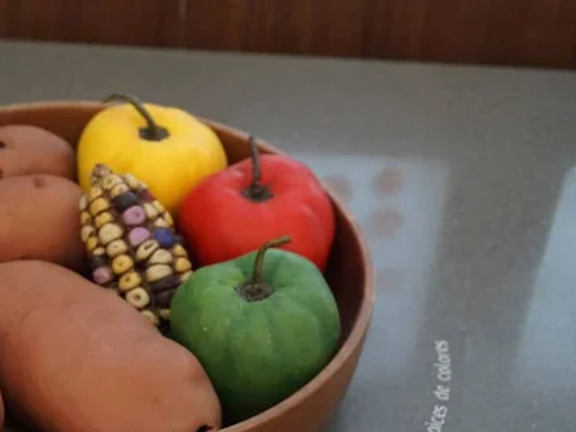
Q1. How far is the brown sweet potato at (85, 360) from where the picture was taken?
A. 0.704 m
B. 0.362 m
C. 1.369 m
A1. A.

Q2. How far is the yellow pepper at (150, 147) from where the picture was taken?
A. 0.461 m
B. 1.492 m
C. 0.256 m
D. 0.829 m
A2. D.

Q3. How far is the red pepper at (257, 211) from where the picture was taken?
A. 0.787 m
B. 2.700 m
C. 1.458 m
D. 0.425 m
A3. A.

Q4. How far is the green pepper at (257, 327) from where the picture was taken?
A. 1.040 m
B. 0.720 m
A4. B.

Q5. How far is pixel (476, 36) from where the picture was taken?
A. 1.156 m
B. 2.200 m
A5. A.

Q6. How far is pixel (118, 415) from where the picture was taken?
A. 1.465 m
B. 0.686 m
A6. B.

